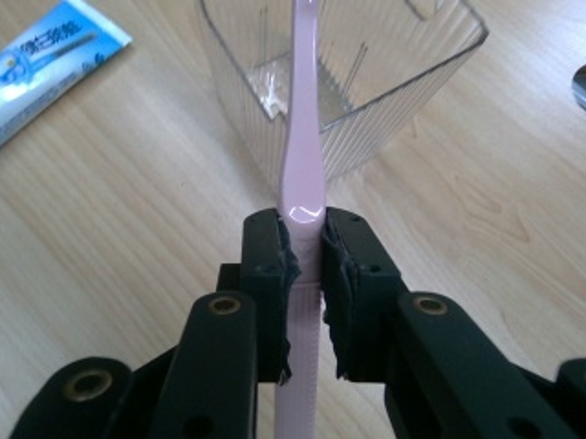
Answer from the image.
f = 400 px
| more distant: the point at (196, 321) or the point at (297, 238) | the point at (297, 238) |
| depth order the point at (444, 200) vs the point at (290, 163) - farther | the point at (444, 200) |
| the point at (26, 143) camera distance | 25 cm |
